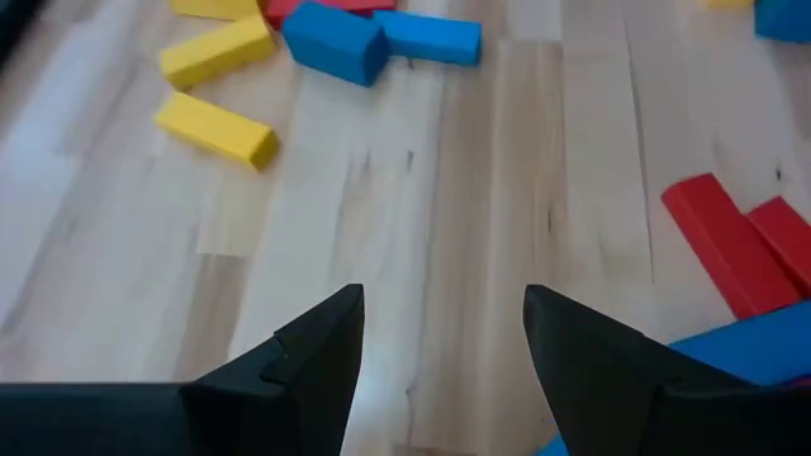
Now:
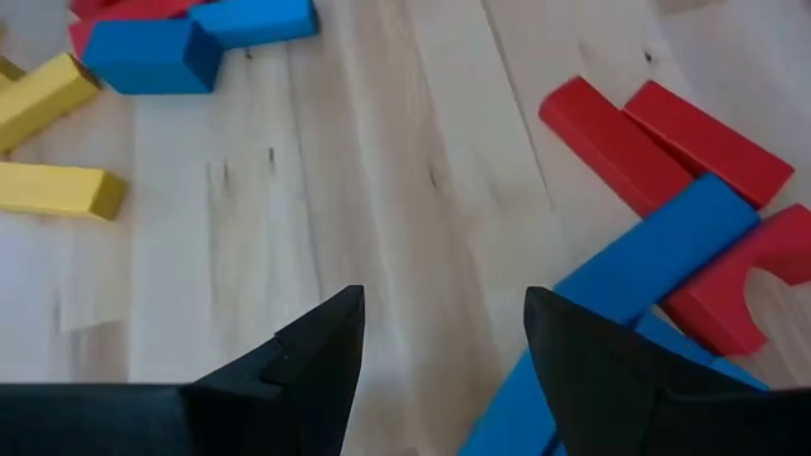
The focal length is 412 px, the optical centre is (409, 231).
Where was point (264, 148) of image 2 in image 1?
[404, 150]
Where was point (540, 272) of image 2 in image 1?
hidden
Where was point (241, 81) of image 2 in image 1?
[399, 86]
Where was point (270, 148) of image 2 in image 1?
[410, 151]
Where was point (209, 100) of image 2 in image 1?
[366, 93]
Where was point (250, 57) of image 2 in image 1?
[411, 67]
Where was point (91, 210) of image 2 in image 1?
[250, 159]
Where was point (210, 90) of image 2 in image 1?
[370, 84]
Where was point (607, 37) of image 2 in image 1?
[743, 145]
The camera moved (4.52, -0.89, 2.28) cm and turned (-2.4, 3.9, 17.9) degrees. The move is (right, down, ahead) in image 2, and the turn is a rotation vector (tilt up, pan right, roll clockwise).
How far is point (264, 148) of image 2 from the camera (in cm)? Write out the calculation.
Match in image 1: (404, 150)
Lens distortion: small
Corrected for the turn = (404, 150) rotated by (2.4, -3.9, -17.9) degrees = (348, 142)
Shift in x = 348 - 264 = 84 px
Pixels from centre = 348 - 409 = -61 px
Depth = (focal length * move right - pixels from centre * move ahead) / shift = (412 * 4.52 - (-61) * 2.28) / 84 = (1862.24 - (-139.08)) / 84 = 2001.32 / 84 = 23.8 cm
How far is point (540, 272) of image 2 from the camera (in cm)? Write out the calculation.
Match in image 1: hidden, so can't triangulate
Estimated depth: about 19.4 cm
